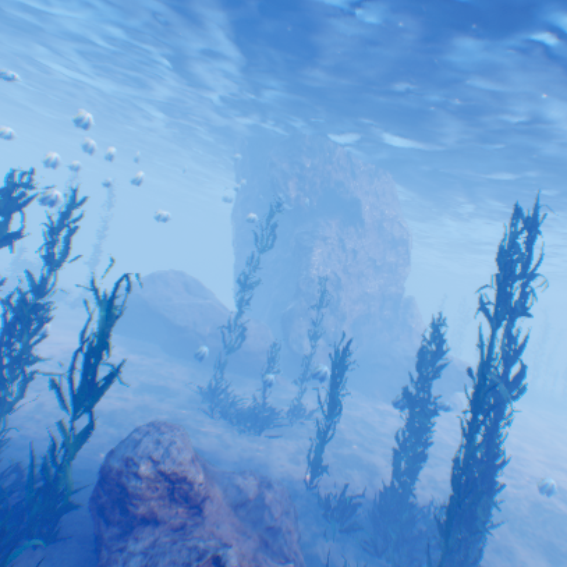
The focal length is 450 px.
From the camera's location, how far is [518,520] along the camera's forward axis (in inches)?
514

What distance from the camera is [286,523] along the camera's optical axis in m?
9.23

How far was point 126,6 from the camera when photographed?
15803 mm

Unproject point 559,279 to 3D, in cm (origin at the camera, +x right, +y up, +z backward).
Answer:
(3192, 48, -4772)

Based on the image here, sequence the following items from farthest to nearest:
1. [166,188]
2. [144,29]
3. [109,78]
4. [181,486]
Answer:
[166,188] > [109,78] > [144,29] > [181,486]

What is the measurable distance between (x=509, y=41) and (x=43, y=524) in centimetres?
1450

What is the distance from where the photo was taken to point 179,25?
16.0 metres

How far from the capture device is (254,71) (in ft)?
58.6

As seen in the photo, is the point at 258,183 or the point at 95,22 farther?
the point at 258,183

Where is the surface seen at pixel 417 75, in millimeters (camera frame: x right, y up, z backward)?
(4551, 7059, -14177)

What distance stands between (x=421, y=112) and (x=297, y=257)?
9853mm

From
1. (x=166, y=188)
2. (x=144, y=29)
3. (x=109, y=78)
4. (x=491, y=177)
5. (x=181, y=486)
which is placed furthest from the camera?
(x=166, y=188)

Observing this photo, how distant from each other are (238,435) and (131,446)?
6.69m

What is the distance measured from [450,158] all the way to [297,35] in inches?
408

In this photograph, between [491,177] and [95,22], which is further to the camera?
[491,177]

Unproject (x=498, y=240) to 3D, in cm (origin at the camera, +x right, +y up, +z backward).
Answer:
(1865, 377, -3629)

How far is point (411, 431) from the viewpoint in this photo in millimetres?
11051

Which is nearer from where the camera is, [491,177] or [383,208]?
[491,177]

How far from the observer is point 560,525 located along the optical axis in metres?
13.0

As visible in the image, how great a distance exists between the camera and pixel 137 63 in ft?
68.3

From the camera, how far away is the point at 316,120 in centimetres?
2111

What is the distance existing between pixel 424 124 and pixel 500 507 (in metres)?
14.4

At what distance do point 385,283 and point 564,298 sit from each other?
5424 cm
